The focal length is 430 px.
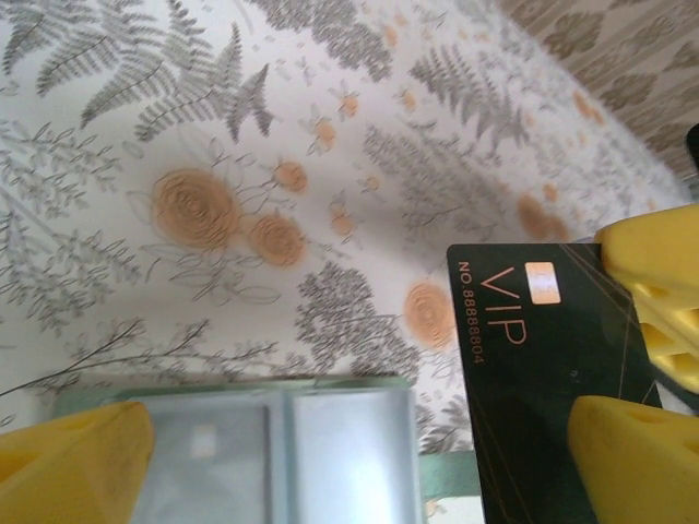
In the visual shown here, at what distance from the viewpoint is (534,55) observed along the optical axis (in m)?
0.497

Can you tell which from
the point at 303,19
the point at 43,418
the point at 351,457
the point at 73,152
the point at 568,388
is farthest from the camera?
the point at 303,19

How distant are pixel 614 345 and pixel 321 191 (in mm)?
170

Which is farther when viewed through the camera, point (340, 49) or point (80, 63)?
point (340, 49)

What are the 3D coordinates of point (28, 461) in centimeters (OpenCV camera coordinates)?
(-5.3, 3.3, 6.9)

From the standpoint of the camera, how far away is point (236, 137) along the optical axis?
0.718ft

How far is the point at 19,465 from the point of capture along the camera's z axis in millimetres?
71

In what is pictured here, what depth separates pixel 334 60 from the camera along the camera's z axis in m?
0.283

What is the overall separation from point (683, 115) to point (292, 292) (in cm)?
71.1

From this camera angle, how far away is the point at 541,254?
0.364 feet

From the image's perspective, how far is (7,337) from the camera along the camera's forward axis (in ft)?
0.462

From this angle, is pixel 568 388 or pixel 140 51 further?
pixel 140 51

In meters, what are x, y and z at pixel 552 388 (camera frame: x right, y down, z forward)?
(0.047, 0.030, 0.101)

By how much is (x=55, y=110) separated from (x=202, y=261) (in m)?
0.084

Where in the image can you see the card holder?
(283, 459)

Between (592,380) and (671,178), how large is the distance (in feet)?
2.478

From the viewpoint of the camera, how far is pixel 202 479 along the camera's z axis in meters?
0.151

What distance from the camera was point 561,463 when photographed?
9.5 centimetres
